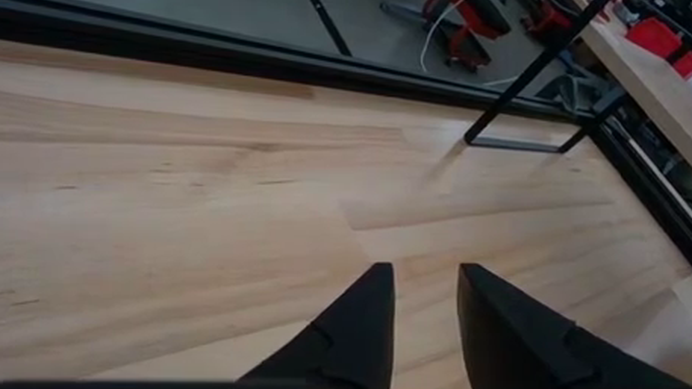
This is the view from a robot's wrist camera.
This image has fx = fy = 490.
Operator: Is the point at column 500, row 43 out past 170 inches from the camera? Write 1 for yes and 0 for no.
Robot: 0
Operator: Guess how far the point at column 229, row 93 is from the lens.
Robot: The point at column 229, row 93 is at a depth of 13.0 inches.
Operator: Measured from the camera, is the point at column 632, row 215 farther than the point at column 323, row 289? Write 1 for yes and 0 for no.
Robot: 1
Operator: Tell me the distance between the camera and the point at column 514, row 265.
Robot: The z-distance from the camera to the point at column 514, row 265 is 15.0 inches.
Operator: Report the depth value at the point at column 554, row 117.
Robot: Along the camera's viewing axis, the point at column 554, row 117 is 24.9 inches out.
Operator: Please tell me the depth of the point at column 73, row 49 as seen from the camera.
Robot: Measured from the camera, the point at column 73, row 49 is 11.3 inches away.
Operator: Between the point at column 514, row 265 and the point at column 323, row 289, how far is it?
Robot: The real-world distance between the point at column 323, row 289 and the point at column 514, row 265 is approximately 7.3 inches.
